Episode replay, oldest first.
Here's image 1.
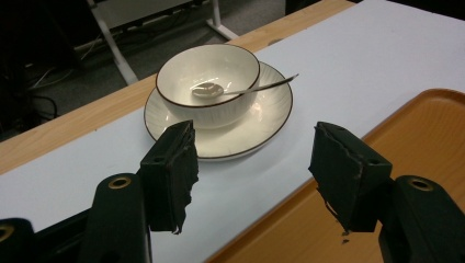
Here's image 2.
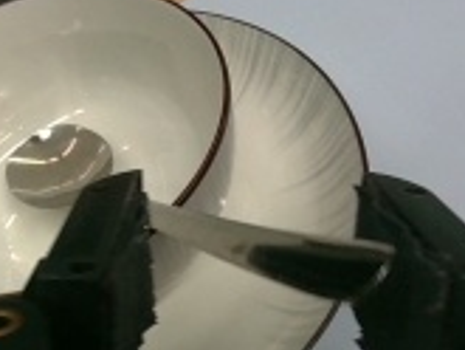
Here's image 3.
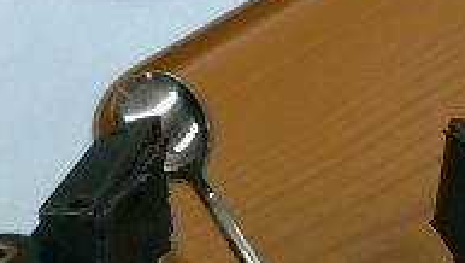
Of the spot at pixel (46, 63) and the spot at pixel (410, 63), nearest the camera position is the spot at pixel (410, 63).
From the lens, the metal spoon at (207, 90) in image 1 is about 29.8 centimetres away.
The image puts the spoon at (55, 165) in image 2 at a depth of 21.0 centimetres.
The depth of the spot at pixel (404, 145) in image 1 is 25.6 centimetres.
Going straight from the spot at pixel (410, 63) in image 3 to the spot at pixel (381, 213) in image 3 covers 7.4 centimetres.
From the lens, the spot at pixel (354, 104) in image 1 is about 30.8 centimetres away.
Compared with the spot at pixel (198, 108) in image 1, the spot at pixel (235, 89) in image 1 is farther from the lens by 7.5 centimetres.
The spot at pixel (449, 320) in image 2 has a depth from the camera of 7.5 centimetres.
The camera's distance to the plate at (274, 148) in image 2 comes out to 23.0 centimetres.
